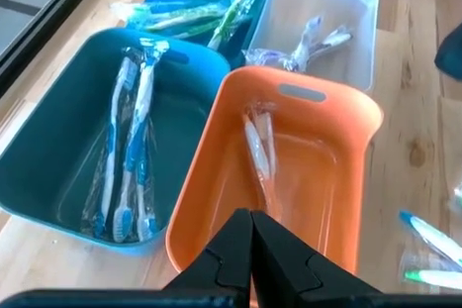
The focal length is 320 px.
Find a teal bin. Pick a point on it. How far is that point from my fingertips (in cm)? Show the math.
Where the fingertips would meet: pixel (249, 230), depth ≈ 11.0 cm
Teal bin: pixel (43, 172), depth ≈ 28.3 cm
Forward = object depth - fingertip depth = 28.3 - 11.0 = 17.3 cm
Right of the fingertips ≈ -16.7 cm
Down from the fingertips ≈ -2.0 cm
Total distance = sqrt(forward^2 + right^2 + down^2) = sqrt(17.3^2 + (-16.7)^2 + (-2.0)^2) = 24.1 cm
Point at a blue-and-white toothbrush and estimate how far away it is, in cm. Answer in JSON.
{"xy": [433, 237], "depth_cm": 30.1}
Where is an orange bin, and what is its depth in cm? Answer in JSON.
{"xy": [326, 115], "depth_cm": 31.6}
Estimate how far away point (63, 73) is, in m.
0.284
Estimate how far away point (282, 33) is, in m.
0.430
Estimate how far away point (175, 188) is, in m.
0.317
